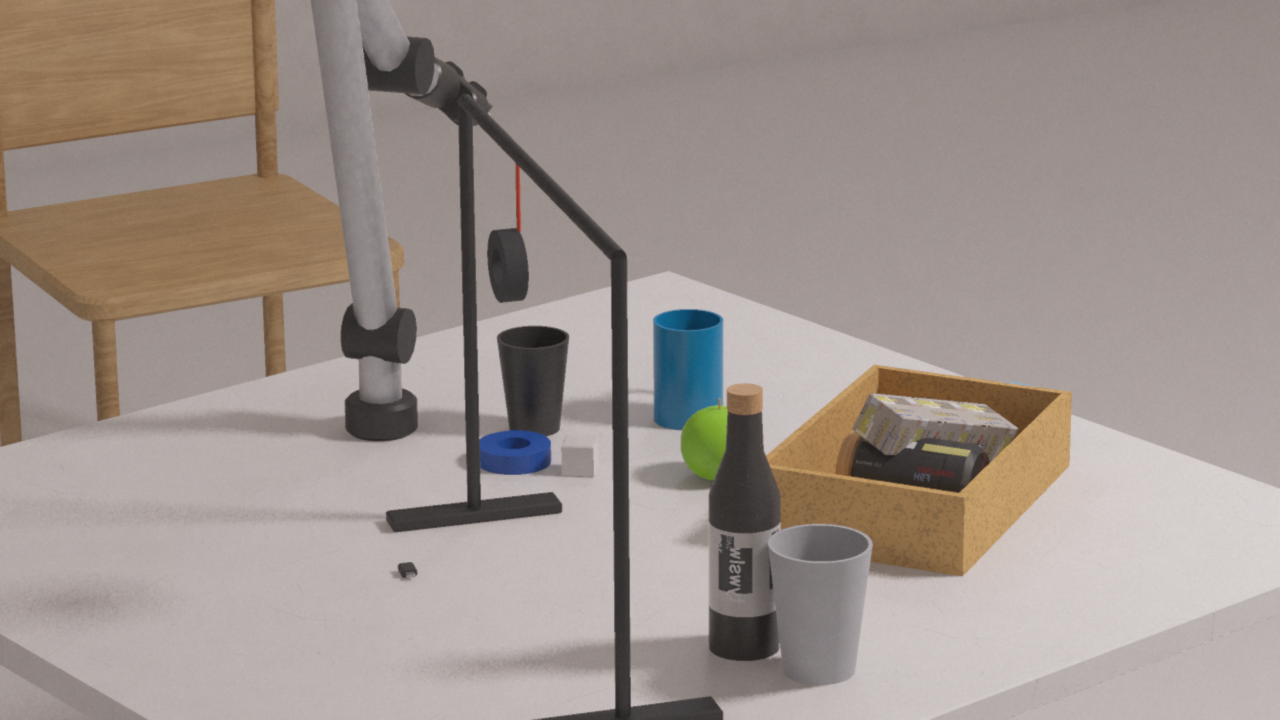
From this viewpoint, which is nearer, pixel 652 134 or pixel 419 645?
pixel 419 645

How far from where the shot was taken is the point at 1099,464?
3586 millimetres

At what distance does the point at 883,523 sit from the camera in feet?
10.96

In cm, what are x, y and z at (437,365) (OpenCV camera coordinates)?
(-20.8, 0.6, 387.0)

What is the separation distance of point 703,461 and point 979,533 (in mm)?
301

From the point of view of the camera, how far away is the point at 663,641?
3.19m

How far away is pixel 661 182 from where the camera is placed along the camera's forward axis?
21.734 ft

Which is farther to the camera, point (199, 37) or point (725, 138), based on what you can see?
point (725, 138)

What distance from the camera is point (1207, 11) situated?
7.77 meters

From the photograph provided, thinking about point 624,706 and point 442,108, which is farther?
point 442,108

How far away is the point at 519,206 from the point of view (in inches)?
125.46

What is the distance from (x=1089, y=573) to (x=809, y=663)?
35.2 cm

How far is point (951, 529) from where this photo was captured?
3.31 m

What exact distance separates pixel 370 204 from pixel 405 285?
2525 millimetres

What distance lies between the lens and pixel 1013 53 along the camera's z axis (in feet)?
24.47

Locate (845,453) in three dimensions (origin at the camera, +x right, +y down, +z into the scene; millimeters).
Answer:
(188, 85, 3436)

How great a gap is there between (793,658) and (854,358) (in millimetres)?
821
